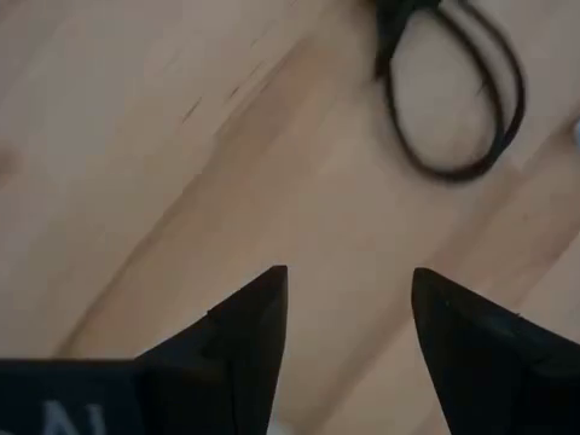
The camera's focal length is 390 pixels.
How far back from the lens is the surface at x=388, y=138? (in centimeters) Number only.
20.3
Say whether the surface at x=347, y=338 is located less than 50 cm from the camera that shot this. Return a boolean.
true
How far is the surface at x=388, y=138 away from the surface at x=503, y=148? (in centimeters) Number only.
6.1
I'm wondering how far the surface at x=543, y=193 is from the surface at x=464, y=415. (in centimeters) Number only.
17.7
Relative to the camera, is the surface at x=163, y=331 nearer than the surface at x=464, y=415? Return a boolean.
false
